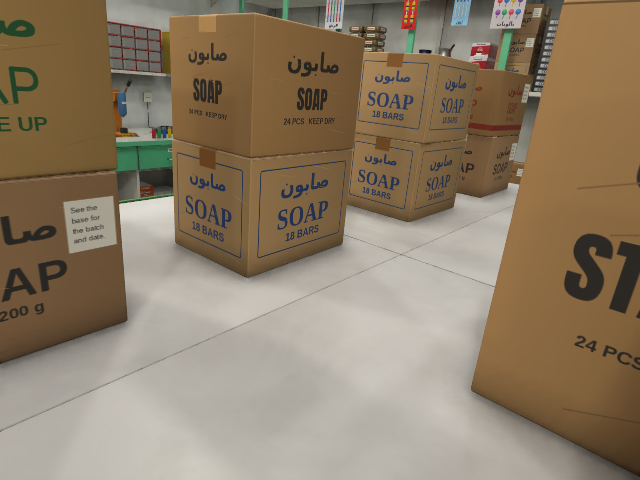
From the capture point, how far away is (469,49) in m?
2.99

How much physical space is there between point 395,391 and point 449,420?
0.05 meters

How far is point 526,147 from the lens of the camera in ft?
9.44

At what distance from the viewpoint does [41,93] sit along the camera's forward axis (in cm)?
32.6

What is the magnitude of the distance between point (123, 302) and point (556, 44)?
0.41 metres

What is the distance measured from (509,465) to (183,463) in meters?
0.22

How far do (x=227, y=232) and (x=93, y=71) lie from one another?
247 millimetres

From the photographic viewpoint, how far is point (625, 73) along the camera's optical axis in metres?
0.26

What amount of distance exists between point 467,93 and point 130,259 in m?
0.70

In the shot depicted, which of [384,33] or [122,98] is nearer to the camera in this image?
[122,98]

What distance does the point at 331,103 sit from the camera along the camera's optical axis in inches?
22.73

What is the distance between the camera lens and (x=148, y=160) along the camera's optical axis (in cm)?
294.5

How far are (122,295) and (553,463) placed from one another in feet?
1.26

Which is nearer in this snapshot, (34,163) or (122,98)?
(34,163)

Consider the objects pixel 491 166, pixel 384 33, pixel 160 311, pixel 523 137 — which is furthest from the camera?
pixel 384 33

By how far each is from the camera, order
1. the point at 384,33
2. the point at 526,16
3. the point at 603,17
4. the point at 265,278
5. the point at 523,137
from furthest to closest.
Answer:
the point at 384,33 → the point at 523,137 → the point at 526,16 → the point at 265,278 → the point at 603,17

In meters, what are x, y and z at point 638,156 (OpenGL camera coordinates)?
(0.193, 0.051, -0.265)

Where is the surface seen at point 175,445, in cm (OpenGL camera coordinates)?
(-9.7, -13.9, -29.5)

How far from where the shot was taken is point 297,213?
0.59 meters

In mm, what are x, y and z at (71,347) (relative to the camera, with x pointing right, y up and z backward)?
(-220, -95, -387)

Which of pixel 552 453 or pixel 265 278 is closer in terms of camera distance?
pixel 552 453

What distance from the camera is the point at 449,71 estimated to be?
788mm

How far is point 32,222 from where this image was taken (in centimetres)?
34.4
